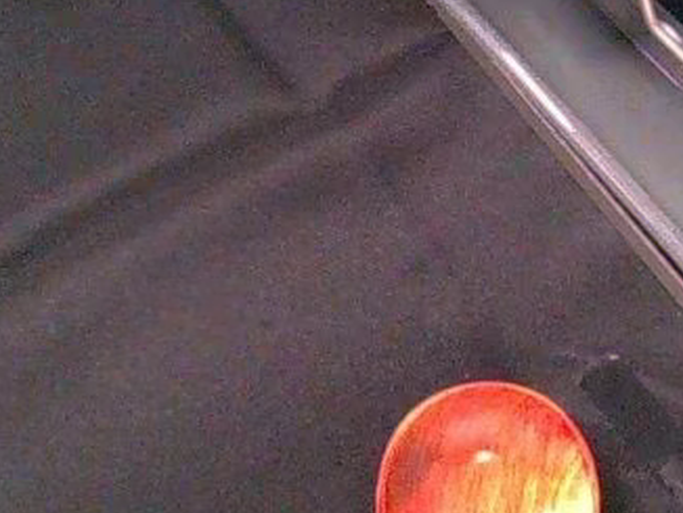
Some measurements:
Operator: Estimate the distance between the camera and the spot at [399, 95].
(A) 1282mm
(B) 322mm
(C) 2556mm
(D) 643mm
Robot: B
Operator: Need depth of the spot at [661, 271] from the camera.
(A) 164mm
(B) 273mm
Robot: B
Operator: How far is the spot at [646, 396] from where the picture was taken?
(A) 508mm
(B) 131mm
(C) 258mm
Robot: C
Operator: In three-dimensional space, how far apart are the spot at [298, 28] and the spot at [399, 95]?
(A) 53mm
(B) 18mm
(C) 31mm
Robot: A
